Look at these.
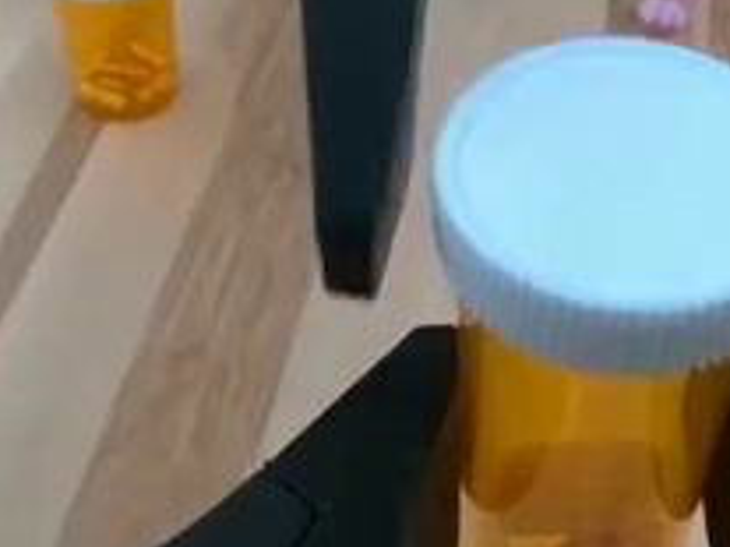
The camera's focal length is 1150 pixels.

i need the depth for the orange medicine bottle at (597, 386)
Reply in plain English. From the viewpoint of this photo, the orange medicine bottle at (597, 386) is 0.080 m away.
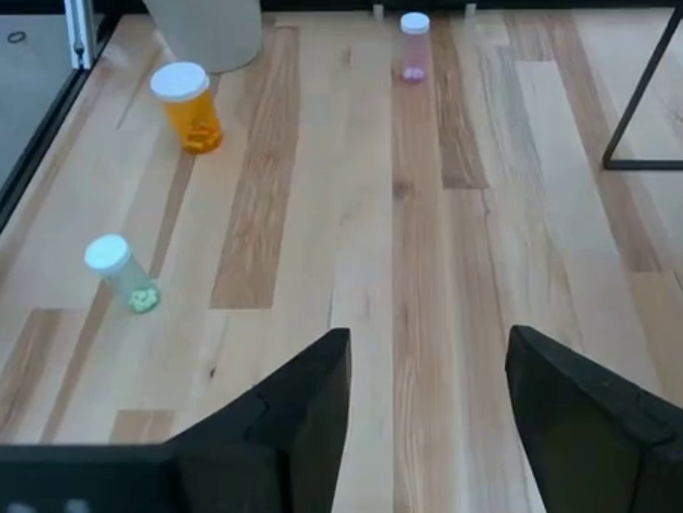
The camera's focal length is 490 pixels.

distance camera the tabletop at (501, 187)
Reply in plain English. From the lens, the tabletop at (501, 187) is about 0.407 m away.
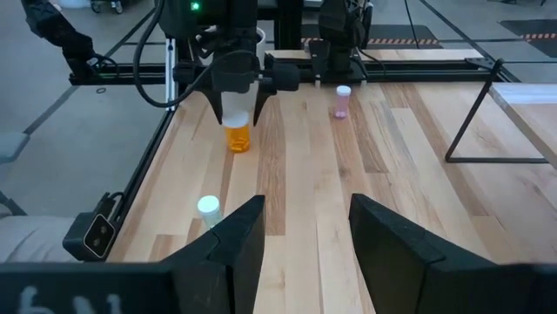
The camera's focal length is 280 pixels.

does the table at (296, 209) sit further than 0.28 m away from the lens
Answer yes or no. yes
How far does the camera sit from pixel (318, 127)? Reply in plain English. From the lens, pixel (318, 127) is about 0.547 m away.
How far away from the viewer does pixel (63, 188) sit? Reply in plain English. From where the picture was taken, pixel (63, 188) is about 1.503 m away.
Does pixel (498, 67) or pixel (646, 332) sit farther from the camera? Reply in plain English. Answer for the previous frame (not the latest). For pixel (498, 67) versus pixel (646, 332), the deeper object is pixel (498, 67).
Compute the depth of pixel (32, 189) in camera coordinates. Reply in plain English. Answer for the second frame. The distance from the camera to pixel (32, 189) is 0.448 m.
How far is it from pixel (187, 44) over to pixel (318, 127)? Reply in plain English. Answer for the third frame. distance from pixel (187, 44) to pixel (318, 127) is roughly 0.345 m
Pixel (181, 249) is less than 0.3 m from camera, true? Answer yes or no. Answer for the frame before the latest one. no
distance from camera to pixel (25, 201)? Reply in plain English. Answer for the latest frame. Measured from the camera, pixel (25, 201) is 1.445 m away.
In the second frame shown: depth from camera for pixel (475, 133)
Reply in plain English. From where the picture was taken, pixel (475, 133) is about 0.447 m away.
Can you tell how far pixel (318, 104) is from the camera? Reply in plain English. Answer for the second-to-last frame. In camera coordinates, pixel (318, 104) has a depth of 0.487 m.
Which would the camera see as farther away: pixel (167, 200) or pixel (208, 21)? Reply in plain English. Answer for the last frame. Depth comparison of pixel (167, 200) and pixel (208, 21): the farther is pixel (167, 200).
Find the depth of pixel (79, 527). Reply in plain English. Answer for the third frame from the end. The camera is separated from pixel (79, 527) by 0.326 m.
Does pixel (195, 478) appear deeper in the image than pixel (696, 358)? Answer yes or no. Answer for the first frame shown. yes
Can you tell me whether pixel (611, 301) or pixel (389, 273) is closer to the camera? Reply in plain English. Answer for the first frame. Weighing pixel (611, 301) against pixel (389, 273) for camera distance, the nearer is pixel (611, 301).
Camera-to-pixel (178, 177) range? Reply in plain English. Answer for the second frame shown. Pixel (178, 177) has a depth from the camera of 0.443 m.
